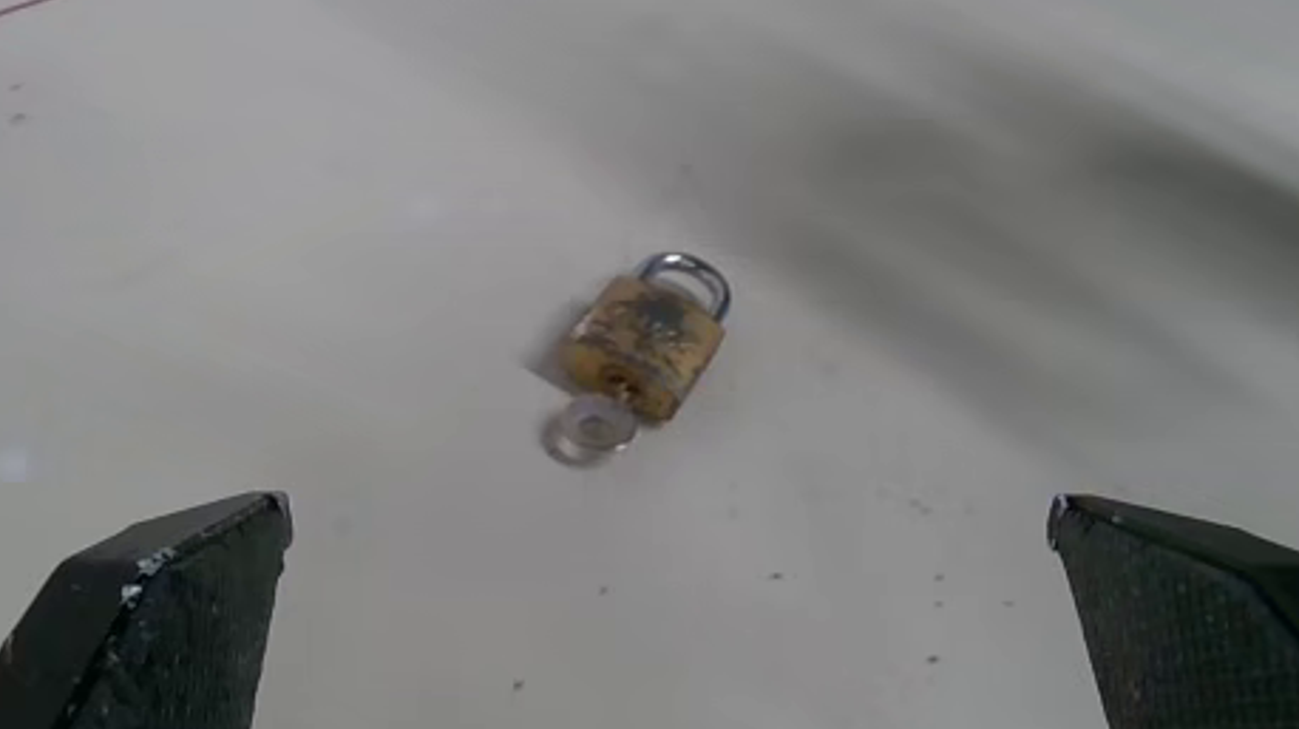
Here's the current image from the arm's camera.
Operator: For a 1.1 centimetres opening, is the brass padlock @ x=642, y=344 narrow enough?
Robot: no
